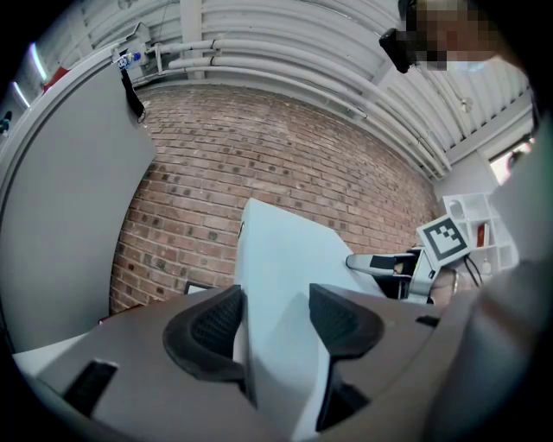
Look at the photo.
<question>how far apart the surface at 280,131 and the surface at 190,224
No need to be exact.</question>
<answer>0.82 m.</answer>
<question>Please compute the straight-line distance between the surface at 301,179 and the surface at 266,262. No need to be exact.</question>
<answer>0.69 m.</answer>
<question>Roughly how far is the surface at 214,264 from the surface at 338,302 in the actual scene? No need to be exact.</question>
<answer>0.55 m.</answer>
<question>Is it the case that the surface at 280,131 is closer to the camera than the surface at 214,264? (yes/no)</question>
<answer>No.</answer>
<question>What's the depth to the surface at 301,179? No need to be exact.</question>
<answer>0.72 m.</answer>
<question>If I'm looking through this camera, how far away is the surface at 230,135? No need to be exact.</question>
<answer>0.72 m.</answer>
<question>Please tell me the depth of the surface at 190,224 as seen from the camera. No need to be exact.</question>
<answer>0.53 m.</answer>
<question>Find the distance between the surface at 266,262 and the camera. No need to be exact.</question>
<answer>0.11 m.</answer>
